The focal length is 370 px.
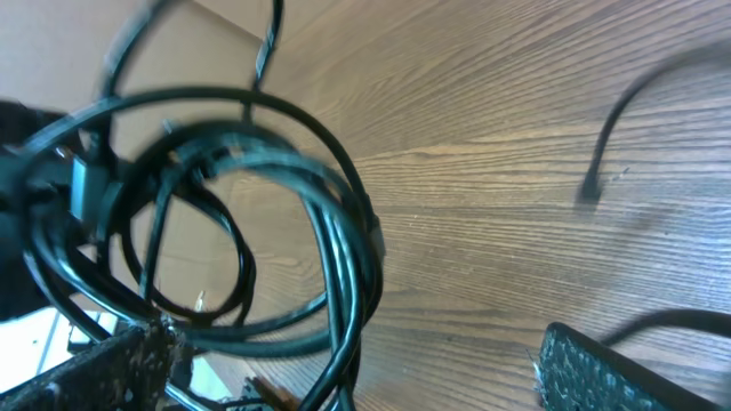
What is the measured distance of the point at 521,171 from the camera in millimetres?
332

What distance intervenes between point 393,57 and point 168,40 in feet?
2.174

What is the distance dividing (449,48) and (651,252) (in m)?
0.317

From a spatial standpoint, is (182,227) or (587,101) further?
(182,227)

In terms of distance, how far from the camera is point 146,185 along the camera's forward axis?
0.153 meters

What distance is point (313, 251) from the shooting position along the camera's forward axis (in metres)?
0.571

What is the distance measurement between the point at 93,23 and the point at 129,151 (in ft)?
0.950

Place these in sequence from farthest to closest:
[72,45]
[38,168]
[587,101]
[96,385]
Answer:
[72,45]
[587,101]
[38,168]
[96,385]

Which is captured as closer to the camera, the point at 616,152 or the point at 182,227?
the point at 616,152

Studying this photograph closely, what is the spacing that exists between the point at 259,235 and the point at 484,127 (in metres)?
0.522

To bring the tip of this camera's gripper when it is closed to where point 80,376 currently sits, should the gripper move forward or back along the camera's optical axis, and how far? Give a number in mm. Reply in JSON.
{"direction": "back", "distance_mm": 31}

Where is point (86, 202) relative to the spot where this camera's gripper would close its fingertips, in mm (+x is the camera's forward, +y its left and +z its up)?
(51, 109, 35)

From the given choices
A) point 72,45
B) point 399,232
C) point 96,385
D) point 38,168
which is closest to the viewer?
point 96,385

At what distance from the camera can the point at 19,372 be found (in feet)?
9.498

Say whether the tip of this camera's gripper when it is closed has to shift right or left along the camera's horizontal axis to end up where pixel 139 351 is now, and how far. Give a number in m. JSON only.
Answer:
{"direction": "left", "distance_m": 0.047}

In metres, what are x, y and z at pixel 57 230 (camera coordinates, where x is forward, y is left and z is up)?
(0.147, 0.122, -0.010)

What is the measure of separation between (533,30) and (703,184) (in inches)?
8.24

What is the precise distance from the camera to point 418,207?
1.378ft

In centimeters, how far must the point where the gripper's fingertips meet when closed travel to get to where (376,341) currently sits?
34.4

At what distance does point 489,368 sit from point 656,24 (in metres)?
0.295

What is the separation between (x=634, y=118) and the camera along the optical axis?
0.270 m

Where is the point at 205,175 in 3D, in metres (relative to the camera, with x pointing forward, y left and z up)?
(0.158, 0.067, 0.012)

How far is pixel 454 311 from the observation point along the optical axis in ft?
1.144

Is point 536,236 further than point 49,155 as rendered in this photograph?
Yes

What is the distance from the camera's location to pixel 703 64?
9.70 inches

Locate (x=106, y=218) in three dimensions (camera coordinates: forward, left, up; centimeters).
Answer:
(15.0, 10.4, -0.6)

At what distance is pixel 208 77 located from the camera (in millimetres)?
961
